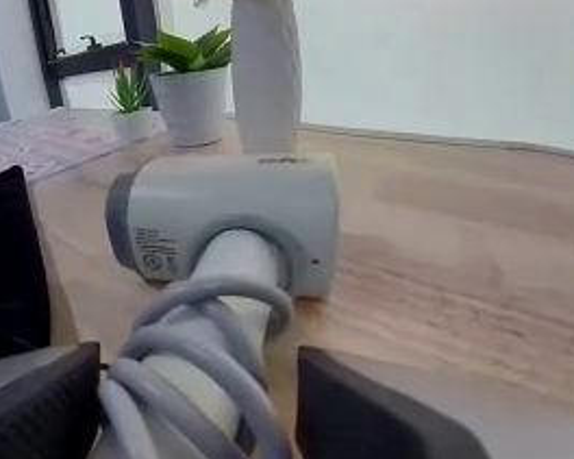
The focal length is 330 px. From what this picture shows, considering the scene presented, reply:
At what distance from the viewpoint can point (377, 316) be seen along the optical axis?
0.170m

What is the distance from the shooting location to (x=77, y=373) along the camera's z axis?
7.0 cm

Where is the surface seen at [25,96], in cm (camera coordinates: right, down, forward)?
(-141.8, -72.6, 133.9)

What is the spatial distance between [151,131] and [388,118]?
0.612 metres

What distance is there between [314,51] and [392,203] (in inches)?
28.31

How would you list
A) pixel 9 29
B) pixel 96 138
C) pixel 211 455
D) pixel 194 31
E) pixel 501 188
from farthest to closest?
pixel 9 29 > pixel 194 31 > pixel 96 138 > pixel 501 188 > pixel 211 455

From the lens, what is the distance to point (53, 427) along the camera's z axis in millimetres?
58

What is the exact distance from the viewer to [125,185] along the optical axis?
145mm

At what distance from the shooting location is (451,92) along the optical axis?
730mm

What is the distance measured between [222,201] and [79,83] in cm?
178.3

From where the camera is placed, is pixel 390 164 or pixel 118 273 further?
pixel 390 164

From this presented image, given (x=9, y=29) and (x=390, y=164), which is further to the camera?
(x=9, y=29)

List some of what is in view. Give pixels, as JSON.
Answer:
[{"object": "handle", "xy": [188, 397]}]

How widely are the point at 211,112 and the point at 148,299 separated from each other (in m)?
0.292

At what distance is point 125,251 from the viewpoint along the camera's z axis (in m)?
0.149

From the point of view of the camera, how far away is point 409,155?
36.6cm

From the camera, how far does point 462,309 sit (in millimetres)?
172

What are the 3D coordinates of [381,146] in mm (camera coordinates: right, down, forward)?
(114, -95, 392)
